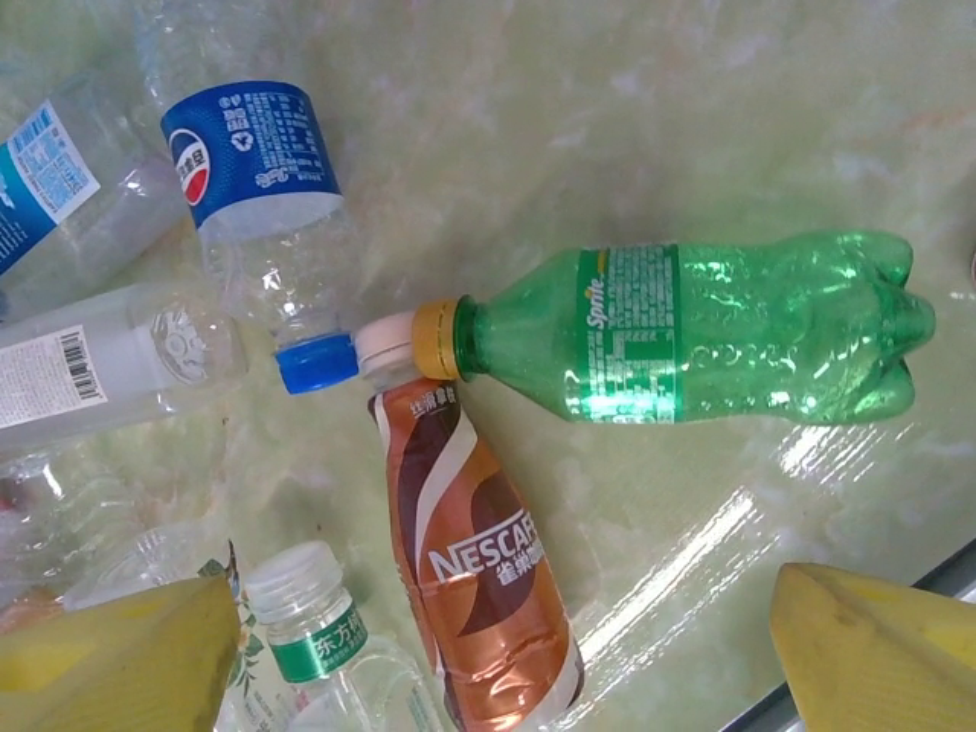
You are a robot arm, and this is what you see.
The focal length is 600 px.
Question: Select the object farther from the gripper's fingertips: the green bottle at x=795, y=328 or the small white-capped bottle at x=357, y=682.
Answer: the small white-capped bottle

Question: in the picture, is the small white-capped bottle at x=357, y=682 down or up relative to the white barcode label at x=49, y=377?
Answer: down

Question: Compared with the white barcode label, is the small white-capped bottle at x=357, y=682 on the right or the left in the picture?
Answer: right

